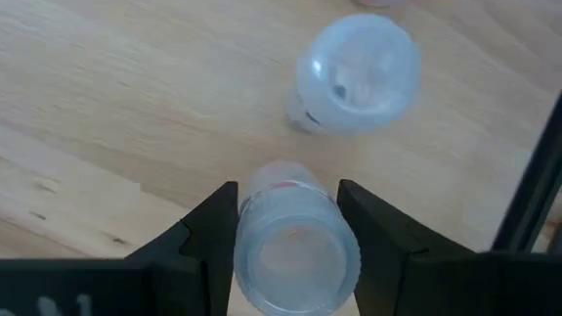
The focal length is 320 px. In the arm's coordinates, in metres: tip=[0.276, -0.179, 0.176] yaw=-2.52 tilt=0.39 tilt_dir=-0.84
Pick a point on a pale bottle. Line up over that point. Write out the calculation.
Pale bottle: pixel (297, 251)
Spot straight below the gripper: (283, 195)
Error right in the image ≈ 0.002 m
Error up in the image ≈ -0.010 m
Image right, in the arm's axes = (cos(yaw), sin(yaw)) = (cos(-2.52), sin(-2.52)) = (-0.813, -0.582)
Image up, in the arm's axes = (-sin(yaw), cos(yaw)) = (0.582, -0.813)
Move = error right · image right + error up · image up = 0.002 · (-0.813, -0.582) + (-0.010) · (0.582, -0.813) = (-0.007, 0.007) m
Goal = tip + move = (0.276, -0.179) + (-0.007, 0.007) = (0.269, -0.172) m
Length of the move = √((-0.007)² + 0.007²) = 0.010 m
Lined up before the move (within 0.02 m)? 0.010 < 0.02, so yes
